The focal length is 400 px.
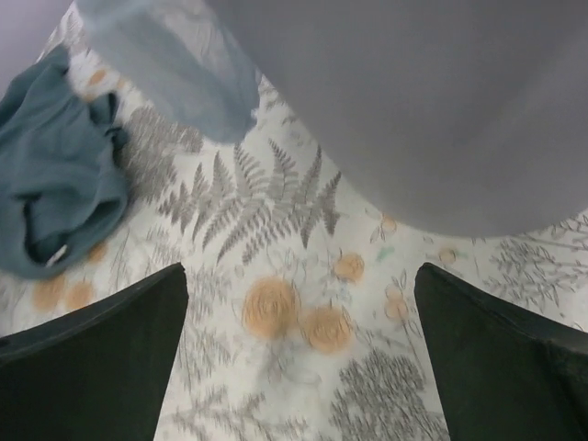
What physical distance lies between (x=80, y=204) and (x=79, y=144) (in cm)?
6.6

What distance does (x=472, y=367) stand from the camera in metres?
0.098

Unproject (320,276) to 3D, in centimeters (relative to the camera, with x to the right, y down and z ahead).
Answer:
(1.6, 3.5, 24.9)

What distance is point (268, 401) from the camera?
0.759 feet

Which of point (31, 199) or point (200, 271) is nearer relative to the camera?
point (200, 271)

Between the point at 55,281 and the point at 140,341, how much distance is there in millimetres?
288

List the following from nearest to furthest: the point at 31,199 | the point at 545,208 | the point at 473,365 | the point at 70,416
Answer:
the point at 70,416
the point at 473,365
the point at 545,208
the point at 31,199

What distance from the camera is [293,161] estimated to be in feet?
0.958

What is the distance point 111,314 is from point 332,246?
0.173 meters

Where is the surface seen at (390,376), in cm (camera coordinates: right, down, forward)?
(5.2, 8.4, 21.1)

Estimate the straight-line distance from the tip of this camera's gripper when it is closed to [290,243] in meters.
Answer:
0.117

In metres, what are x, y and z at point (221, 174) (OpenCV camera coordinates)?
(-0.057, -0.036, 0.314)

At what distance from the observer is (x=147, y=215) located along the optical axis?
33.0 centimetres

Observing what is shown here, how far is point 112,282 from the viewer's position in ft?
1.039

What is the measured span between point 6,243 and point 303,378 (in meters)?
0.279

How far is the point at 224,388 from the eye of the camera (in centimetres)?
24.6

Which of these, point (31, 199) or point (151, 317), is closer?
point (151, 317)

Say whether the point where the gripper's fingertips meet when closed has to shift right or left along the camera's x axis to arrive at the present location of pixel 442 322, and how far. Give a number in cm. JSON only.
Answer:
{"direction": "right", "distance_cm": 4.3}

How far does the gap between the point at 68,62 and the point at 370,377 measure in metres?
0.497

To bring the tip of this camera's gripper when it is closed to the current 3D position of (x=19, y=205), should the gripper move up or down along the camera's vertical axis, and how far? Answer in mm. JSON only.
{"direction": "up", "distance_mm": 33}

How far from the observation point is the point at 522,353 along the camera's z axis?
0.248ft

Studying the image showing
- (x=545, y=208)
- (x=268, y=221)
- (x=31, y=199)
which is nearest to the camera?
(x=545, y=208)

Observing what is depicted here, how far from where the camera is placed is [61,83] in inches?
17.96

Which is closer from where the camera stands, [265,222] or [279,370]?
[279,370]

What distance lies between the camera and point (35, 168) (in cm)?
36.8

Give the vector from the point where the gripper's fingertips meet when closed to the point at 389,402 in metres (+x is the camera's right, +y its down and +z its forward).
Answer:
(0.048, 0.076, 0.057)

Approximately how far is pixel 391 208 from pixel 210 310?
0.139 metres
